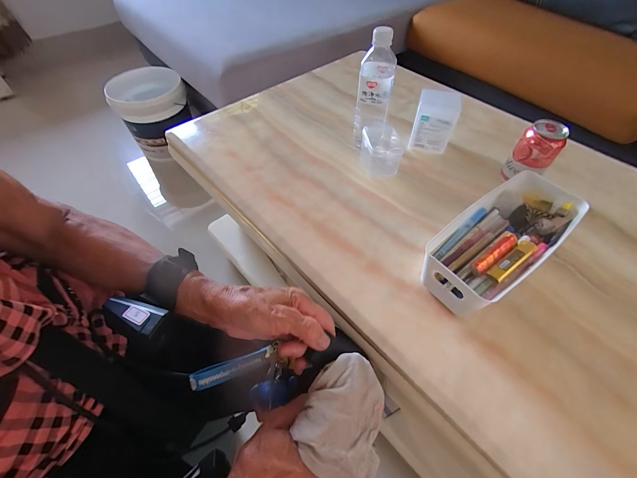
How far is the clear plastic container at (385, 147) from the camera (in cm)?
58.8
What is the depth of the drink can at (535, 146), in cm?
54.4
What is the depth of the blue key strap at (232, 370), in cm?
33.2
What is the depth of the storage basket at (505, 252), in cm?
44.2
